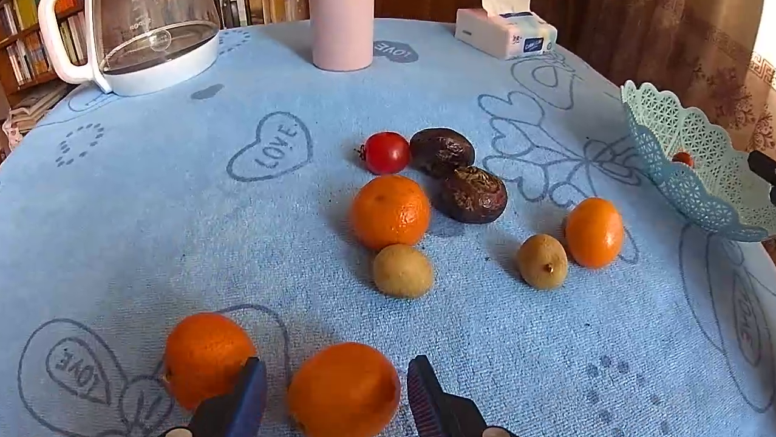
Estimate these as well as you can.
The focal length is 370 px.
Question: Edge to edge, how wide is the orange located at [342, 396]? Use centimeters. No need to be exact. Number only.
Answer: 4

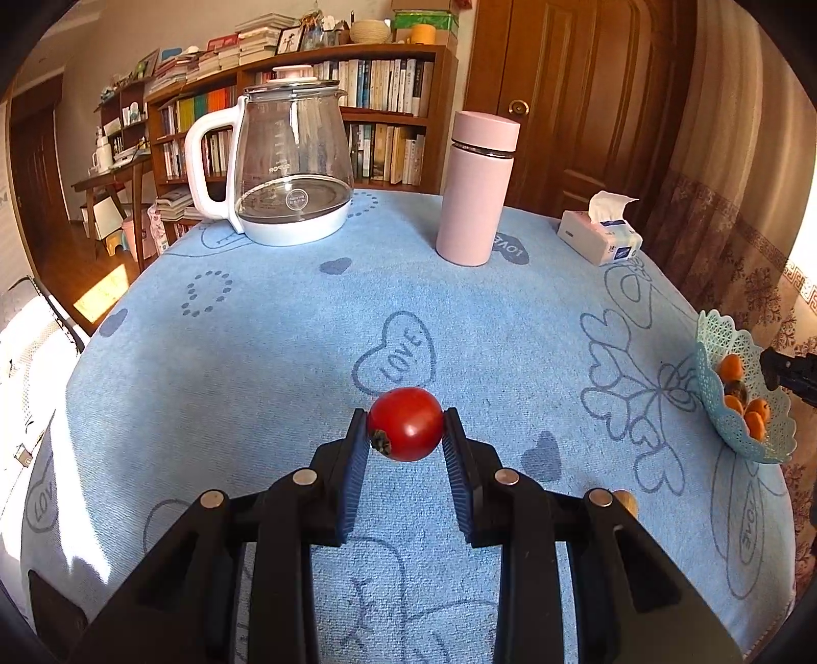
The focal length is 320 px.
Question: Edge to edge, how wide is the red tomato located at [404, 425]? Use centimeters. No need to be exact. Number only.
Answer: 3

